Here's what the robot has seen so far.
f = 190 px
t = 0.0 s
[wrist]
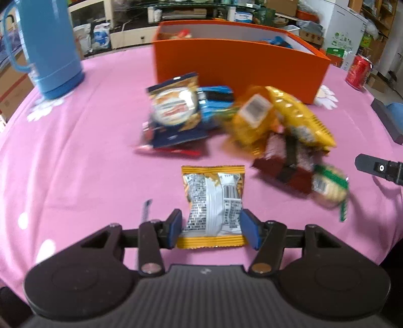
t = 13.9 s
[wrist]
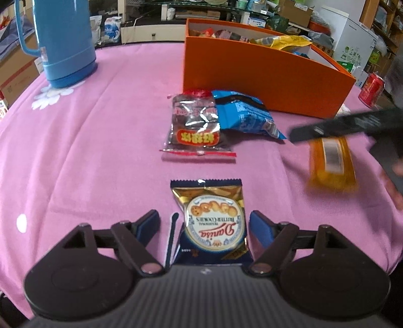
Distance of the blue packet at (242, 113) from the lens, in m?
0.203
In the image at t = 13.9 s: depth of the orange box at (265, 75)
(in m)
0.223
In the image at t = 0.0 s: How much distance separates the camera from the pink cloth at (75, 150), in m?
0.214
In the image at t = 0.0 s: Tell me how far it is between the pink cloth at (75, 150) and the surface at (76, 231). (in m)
0.117
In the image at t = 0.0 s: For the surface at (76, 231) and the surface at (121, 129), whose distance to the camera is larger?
surface at (121, 129)
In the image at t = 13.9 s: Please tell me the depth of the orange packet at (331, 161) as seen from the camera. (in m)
0.173
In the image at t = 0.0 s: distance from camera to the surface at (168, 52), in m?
0.207
